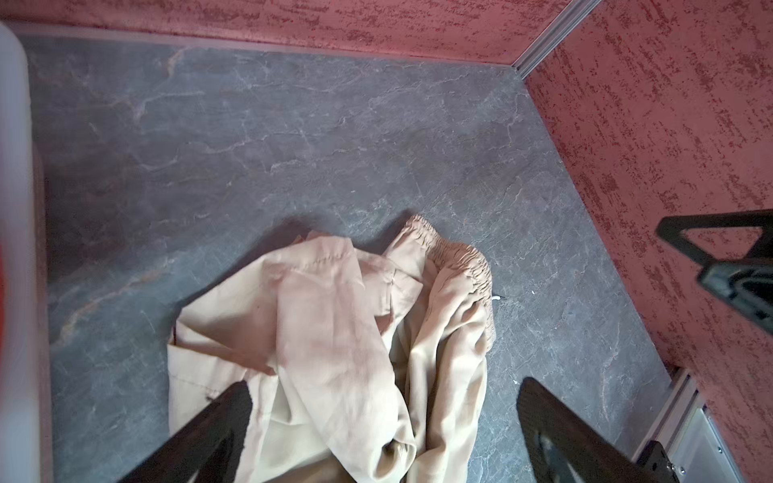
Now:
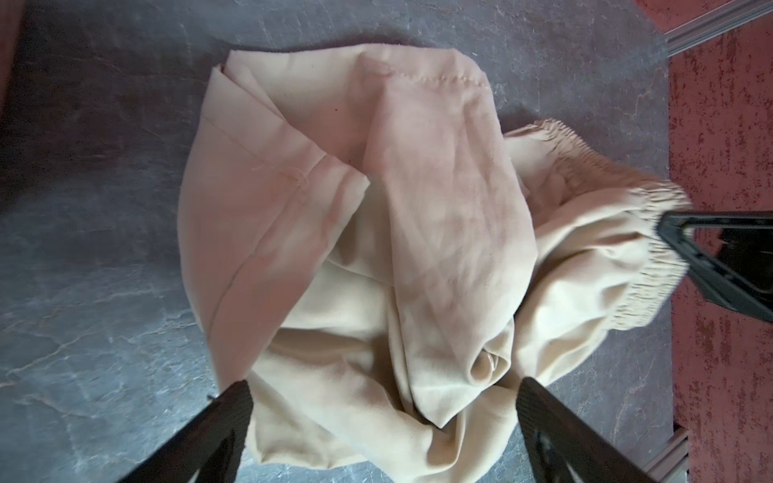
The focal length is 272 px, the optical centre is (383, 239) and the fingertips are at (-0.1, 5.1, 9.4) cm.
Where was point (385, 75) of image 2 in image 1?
[279, 280]
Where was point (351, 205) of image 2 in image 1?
[269, 396]
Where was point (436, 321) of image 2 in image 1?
[344, 449]
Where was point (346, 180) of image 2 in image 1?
[262, 383]
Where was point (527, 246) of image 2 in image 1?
[386, 373]
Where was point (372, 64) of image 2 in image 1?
[271, 270]
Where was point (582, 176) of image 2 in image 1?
[441, 255]
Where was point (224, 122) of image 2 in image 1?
[183, 374]
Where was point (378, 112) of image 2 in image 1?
[278, 313]
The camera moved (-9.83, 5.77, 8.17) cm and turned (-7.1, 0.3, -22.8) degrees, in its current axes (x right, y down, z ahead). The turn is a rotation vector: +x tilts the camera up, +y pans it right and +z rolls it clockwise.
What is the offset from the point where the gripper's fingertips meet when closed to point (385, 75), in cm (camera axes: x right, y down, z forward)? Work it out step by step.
In image 1: (279, 280)
Lens distortion: small, but non-square pixels can throw off triangulation
Estimated depth ≈ 16.8 cm
Right of the camera ≈ 0.1 cm
Down from the camera ≈ -9.5 cm
From the fingertips = (right, down, depth) - fingertips = (0.1, -9.5, 16.8) - (-0.1, 5.1, 9.4) = (0.2, -14.6, 7.4) cm
Would closing now pinch that exact spot? no
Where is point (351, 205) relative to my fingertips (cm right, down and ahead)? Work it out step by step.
In image 1: (269, 396)
Lens distortion: small
With the camera's turn undone = (269, 396) rotated by (7.1, -0.3, 22.8) degrees = (230, 302)
Disparity in x = 230 - 351 = -121 px
Pixels from centre = 230 - 383 = -153 px
Depth = (focal length · move right - pixels from centre · move ahead) / disparity = (272 · (-9.83) - (-153) · 8.17) / (-121) = (-2673.76 - (-1250.01)) / (-121) = -1423.75 / (-121) = 11.8 cm
Right of the camera = (x - centre x) · depth / focal length = (351 - 383) · 11.8 / 272 = -1.4 cm
Down from the camera = (y - centre y) · depth / focal length = (205 - 239) · 11.8 / 272 = -1.5 cm
From the fingertips = (right, down, depth) - fingertips = (-1.4, -1.5, 11.8) - (-0.1, 5.1, 9.4) = (-1.3, -6.6, 2.4) cm
Would closing now pinch that exact spot? no
